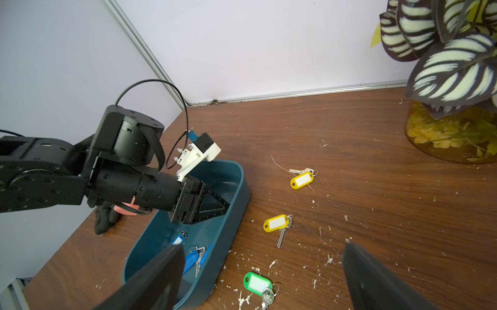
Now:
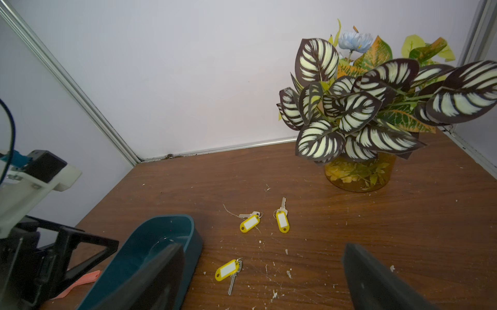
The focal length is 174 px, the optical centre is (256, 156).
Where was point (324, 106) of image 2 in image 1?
[486, 8]
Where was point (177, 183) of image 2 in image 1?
[223, 130]
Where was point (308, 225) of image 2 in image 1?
[377, 193]
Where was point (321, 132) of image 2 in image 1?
[471, 57]
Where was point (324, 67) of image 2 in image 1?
out of view
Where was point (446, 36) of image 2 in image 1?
out of view
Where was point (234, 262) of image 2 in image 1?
[283, 217]
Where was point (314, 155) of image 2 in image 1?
[446, 96]
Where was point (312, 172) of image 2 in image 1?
[386, 131]
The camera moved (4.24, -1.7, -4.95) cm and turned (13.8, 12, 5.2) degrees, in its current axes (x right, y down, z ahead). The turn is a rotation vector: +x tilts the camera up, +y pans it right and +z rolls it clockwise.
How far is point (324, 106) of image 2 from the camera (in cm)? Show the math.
Match in image 1: (486, 8)
Lens distortion: small, but non-square pixels can throw off triangulation
Depth ≈ 23.6 cm
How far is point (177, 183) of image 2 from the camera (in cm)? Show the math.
Match in image 1: (223, 130)
Lens distortion: small
Corrected for the turn = (223, 130) rotated by (-13.8, -12, -5.2) degrees = (183, 177)
Parallax in x = 183 - 177 = 6 px, too small to triangulate
Depth ≈ 63.4 cm
